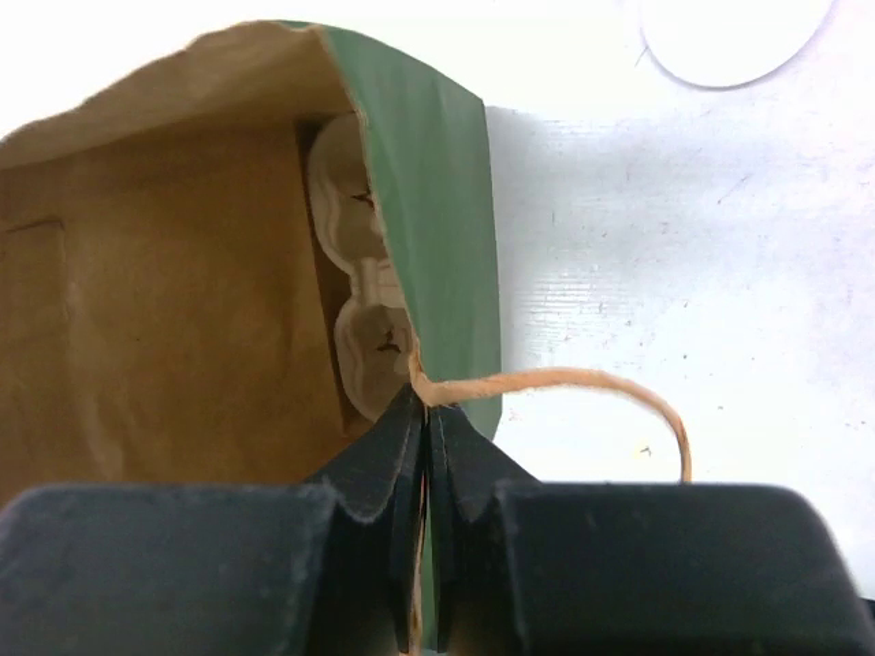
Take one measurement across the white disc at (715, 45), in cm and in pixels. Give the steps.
Physical size ≈ 8.5 cm
Edge pixels: (643, 45), (805, 45)
Size in the image = 805 - 643 = 162 px
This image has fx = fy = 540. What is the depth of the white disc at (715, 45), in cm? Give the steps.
Distance from the camera = focal length · physical size / size in the image = 540 · 8.5 / 162 = 28.3 cm
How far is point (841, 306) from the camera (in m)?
0.335
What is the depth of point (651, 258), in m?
0.355
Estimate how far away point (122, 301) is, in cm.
17.3
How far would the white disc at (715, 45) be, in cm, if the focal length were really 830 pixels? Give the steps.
Distance from the camera = focal length · physical size / size in the image = 830 · 8.5 / 162 = 43.5 cm
